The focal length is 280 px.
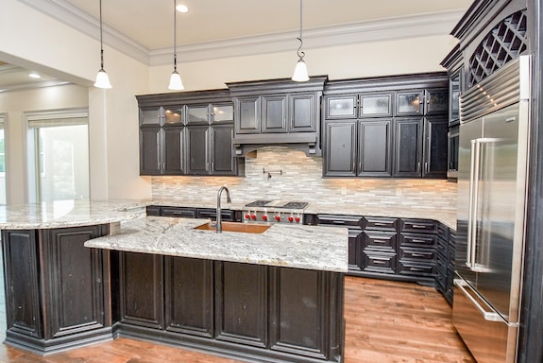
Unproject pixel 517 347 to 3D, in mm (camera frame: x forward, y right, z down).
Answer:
(1616, 1418, 954)

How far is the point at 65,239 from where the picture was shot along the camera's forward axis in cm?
221

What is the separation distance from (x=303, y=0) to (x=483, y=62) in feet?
6.99

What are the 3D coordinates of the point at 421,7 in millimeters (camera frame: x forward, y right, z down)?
(3461, 1885, -2191)

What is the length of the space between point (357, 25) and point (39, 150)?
590 cm

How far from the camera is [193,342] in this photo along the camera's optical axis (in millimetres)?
2230

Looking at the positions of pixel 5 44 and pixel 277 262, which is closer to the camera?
pixel 277 262

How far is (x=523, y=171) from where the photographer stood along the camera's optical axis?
61.6 inches

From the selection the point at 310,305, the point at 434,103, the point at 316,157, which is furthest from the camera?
the point at 316,157

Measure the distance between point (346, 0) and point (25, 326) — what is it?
4544 mm

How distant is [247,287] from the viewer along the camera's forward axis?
82.8 inches

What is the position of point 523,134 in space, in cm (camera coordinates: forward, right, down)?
(156, 142, -26)

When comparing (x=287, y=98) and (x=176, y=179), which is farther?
(x=176, y=179)

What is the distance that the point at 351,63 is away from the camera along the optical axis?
4.01 metres

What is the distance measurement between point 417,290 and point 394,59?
3.06m

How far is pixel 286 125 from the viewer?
3940 millimetres

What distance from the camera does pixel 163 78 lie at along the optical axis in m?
4.85

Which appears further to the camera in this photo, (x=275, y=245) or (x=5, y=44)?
(x=5, y=44)

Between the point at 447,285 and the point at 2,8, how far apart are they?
542cm

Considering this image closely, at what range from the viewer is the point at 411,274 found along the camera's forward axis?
3.51 m

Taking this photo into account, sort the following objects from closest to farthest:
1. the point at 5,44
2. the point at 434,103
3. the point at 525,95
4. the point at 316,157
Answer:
the point at 525,95
the point at 5,44
the point at 434,103
the point at 316,157

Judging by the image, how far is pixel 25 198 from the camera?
507 cm

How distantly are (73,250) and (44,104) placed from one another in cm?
414
